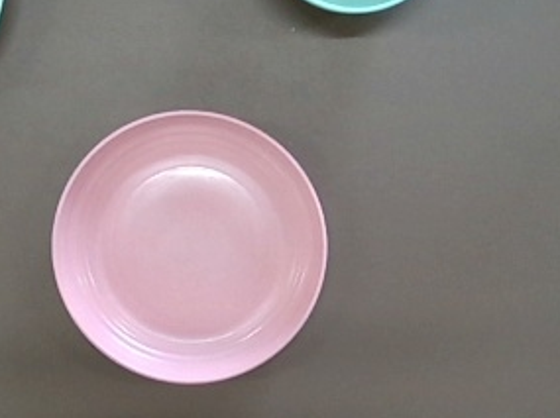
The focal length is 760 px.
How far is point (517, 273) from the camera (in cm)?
57.8
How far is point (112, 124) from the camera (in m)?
0.57
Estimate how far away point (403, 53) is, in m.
0.56
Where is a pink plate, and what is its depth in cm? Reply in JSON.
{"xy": [189, 246], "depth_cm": 57.4}
